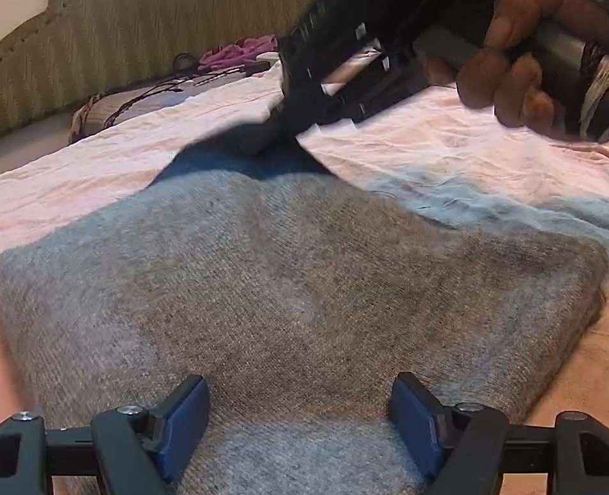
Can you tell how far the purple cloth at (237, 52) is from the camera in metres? 1.53
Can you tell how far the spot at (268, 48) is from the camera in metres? 1.51
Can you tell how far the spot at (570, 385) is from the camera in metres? 0.16
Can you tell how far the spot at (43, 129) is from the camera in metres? 1.32
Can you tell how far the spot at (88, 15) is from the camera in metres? 1.29
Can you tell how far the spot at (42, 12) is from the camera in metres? 1.19
